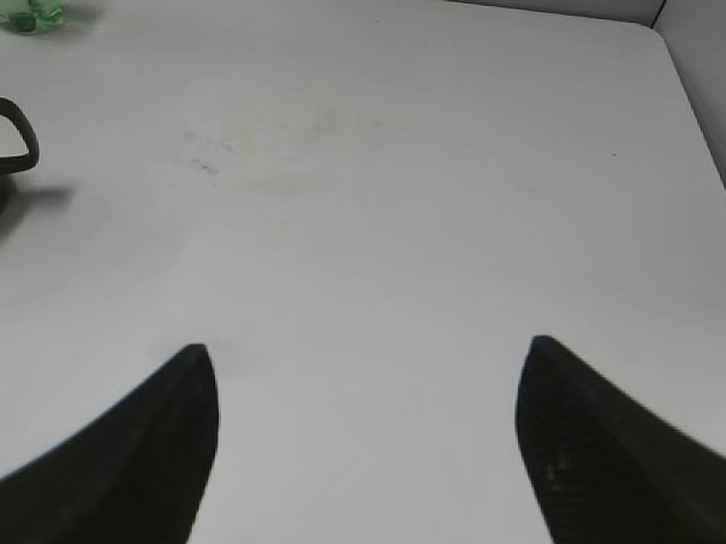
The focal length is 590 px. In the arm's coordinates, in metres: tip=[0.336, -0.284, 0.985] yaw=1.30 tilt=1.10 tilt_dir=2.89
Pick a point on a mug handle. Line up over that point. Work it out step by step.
Mug handle: at (3, 107)
Where the gripper would land: below the picture
Offset right in the picture ≈ -0.225 m
Offset up in the picture ≈ 0.252 m
Picture right, in the arm's axes = (cos(yaw), sin(yaw)) = (cos(1.30), sin(1.30)) = (0.267, 0.964)
Picture up, in the arm's axes = (-sin(yaw), cos(yaw)) = (-0.964, 0.267)
Move = offset right × picture right + offset up × picture up = -0.225 × (0.267, 0.964) + 0.252 × (-0.964, 0.267) = (-0.303, -0.150) m
Goal = tip + move = (0.336, -0.284) + (-0.303, -0.150) = (0.033, -0.434) m
Distance to move = √((-0.303)² + (-0.150)²) = 0.338 m
Already lined up (within 0.02 m)? 0.338 ≥ 0.02, so no
